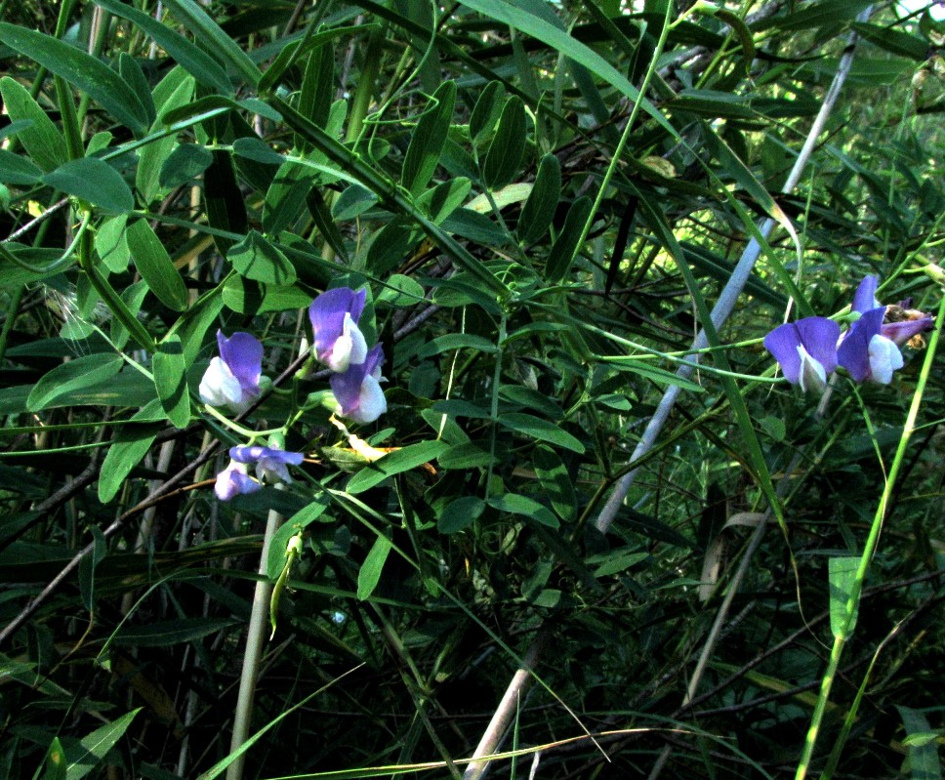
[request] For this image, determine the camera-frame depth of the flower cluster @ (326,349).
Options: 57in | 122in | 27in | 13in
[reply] 13in
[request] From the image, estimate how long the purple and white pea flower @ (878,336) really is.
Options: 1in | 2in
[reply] 1in
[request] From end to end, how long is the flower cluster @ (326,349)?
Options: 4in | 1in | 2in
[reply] 2in
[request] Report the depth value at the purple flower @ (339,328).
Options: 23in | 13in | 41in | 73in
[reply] 13in
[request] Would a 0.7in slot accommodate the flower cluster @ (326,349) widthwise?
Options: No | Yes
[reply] No
